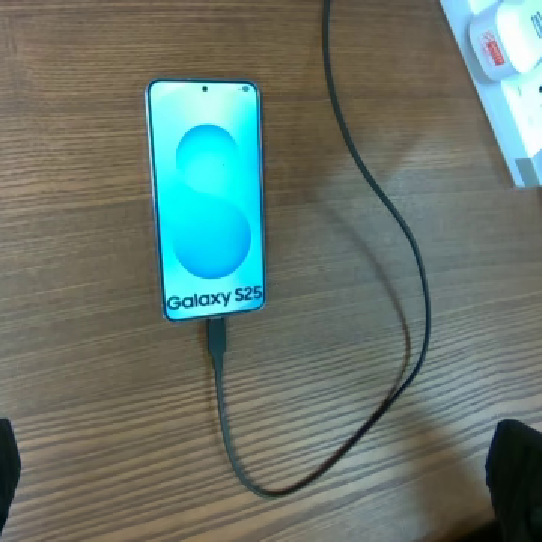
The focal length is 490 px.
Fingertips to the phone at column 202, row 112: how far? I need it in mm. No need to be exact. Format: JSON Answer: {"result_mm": 239}
